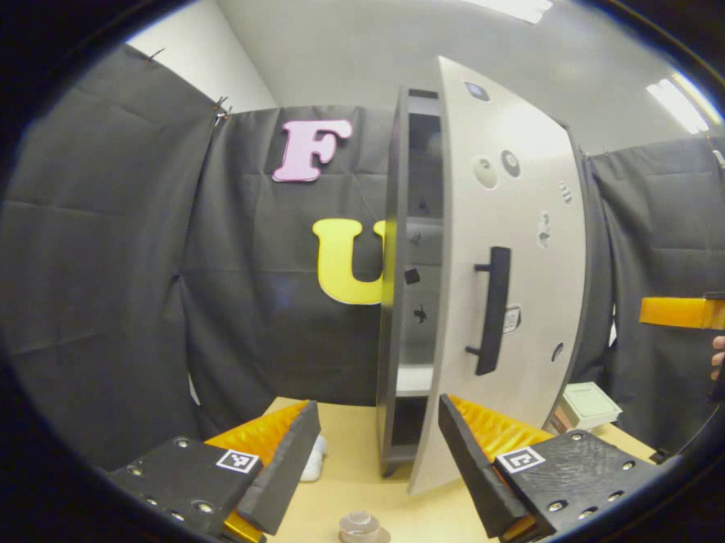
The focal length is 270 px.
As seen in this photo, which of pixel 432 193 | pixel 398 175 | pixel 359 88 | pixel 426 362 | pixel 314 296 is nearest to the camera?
pixel 398 175

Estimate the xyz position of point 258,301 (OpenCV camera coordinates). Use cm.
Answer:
(-37.5, 11.9, 87.6)

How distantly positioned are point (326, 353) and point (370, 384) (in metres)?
0.208

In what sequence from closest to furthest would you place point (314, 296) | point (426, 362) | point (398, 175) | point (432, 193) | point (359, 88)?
point (398, 175) → point (426, 362) → point (432, 193) → point (314, 296) → point (359, 88)

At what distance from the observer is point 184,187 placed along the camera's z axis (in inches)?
30.54

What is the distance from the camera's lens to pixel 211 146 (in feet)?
2.862

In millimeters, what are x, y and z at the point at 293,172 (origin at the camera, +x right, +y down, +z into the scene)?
(-269, -427, 905)

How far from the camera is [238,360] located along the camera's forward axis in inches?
34.05

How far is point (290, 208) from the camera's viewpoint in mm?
891

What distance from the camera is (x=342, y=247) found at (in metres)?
0.872

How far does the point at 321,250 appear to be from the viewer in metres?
0.873

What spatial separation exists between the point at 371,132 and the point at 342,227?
1.563ft

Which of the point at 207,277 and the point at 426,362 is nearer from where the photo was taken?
the point at 426,362

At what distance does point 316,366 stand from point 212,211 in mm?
759

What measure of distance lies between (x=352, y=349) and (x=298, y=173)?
0.763 m

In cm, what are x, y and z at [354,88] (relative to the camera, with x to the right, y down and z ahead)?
(-10.3, -176.0, 168.0)

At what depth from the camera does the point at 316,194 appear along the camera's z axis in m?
0.895

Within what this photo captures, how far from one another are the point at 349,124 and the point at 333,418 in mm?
1277

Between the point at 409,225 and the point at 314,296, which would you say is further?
the point at 314,296

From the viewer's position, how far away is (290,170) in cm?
90.6

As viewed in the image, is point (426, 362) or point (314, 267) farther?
point (314, 267)

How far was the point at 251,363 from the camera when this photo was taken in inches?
34.37

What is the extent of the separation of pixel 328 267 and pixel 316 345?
0.317m
